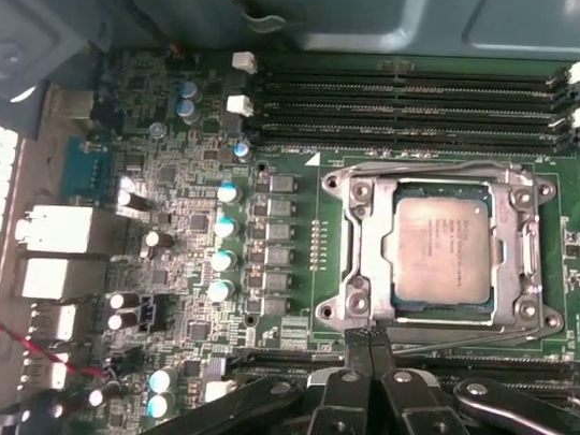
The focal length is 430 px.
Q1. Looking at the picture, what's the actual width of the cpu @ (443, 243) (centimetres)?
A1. 4.4 cm

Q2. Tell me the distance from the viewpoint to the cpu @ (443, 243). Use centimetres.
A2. 17.6 cm

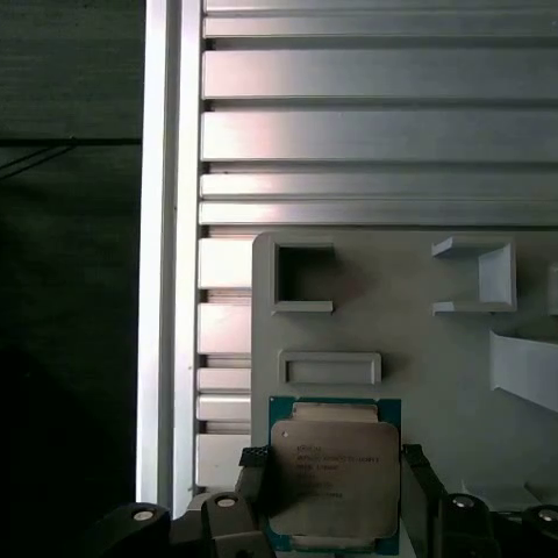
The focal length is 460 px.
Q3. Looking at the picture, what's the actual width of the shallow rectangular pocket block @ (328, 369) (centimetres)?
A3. 1.9 cm

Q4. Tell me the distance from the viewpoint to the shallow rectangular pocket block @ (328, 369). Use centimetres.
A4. 26.4 cm

